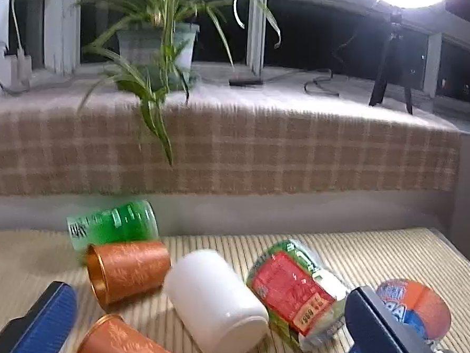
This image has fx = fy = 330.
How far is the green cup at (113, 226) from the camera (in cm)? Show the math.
Actual size ~ 11.5 cm
Endpoints: (69, 237), (155, 217)
Size in the image = sqrt((155 - 69)**2 + (237 - 217)**2) = 88 px
Distance = focal length * actual size / size in the image = 330 * 11.5 / 88 = 43.1 cm
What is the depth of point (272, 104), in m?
0.45
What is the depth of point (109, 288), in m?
0.31
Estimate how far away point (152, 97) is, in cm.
36.0
